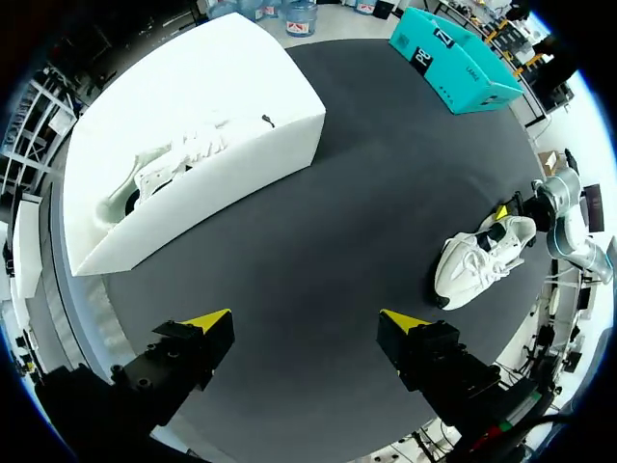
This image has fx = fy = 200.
Q1. Depth to the spot at <143, 300>, please.
A1. It's roughly 10 inches from the lens.

Q2. How far are the spot at <316, 295> and the spot at <408, 210> from each other?
A2. About 8 inches, straight-line.

Q3. From this vantage point, how far off is the spot at <241, 148>?
A3. Approximately 6 inches.

Q4. Range to the spot at <463, 325>?
A4. About 12 inches.

Q5. Tell me the distance from the viewpoint to the spot at <408, 210>.
A5. Roughly 12 inches.

